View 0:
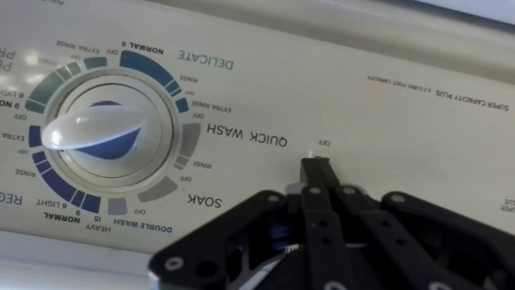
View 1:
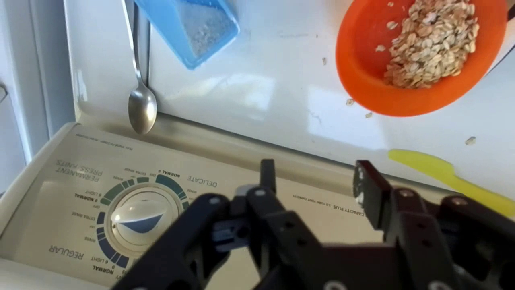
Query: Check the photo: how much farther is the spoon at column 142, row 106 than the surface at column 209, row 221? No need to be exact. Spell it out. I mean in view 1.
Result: Twenty-two centimetres.
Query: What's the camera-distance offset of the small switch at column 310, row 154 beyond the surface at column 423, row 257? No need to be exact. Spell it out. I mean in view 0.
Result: Ten centimetres.
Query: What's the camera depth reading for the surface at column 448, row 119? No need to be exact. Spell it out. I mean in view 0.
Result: Nineteen centimetres.
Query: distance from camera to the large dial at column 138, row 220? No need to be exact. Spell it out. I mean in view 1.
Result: Twenty-six centimetres.
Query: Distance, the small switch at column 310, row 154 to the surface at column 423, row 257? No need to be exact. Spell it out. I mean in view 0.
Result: Ten centimetres.
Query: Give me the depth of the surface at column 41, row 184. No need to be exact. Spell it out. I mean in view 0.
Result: Sixteen centimetres.
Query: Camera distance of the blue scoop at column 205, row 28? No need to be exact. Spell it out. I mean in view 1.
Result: Twenty-seven centimetres.
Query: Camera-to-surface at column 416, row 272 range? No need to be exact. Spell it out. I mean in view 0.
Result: Seven centimetres.
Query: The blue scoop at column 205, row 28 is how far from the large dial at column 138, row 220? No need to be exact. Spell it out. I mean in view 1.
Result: Eighteen centimetres.
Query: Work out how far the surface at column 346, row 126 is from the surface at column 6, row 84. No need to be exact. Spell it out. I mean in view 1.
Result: Forty centimetres.
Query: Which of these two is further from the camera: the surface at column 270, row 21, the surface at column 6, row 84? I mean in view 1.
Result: The surface at column 6, row 84.
